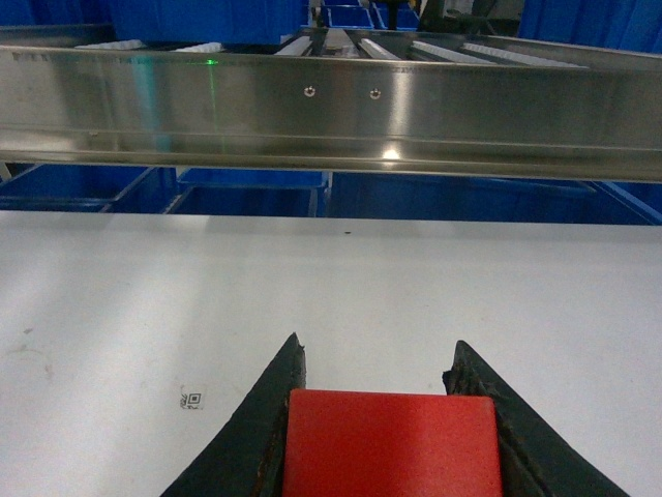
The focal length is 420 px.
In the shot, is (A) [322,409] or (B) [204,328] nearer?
(A) [322,409]

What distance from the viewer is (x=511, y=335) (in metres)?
0.358

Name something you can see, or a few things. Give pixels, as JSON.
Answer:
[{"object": "steel rail", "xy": [331, 109]}]

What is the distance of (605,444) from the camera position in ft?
0.944

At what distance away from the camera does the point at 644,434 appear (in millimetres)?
295

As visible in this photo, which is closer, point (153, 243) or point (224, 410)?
point (224, 410)

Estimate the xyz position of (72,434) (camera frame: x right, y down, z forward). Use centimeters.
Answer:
(-17.8, 11.6, 27.2)

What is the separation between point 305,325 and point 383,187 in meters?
0.422

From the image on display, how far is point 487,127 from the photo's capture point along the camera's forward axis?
1.220 ft

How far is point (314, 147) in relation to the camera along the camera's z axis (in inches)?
15.01

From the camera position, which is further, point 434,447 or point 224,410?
point 224,410

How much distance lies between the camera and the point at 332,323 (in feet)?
1.168

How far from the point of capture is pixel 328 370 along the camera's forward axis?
0.320m

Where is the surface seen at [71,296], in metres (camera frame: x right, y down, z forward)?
(-0.241, 0.034, 0.368)

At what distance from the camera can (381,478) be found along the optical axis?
6.3 centimetres

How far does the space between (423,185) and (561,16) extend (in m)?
0.573

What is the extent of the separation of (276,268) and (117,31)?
66.8 centimetres
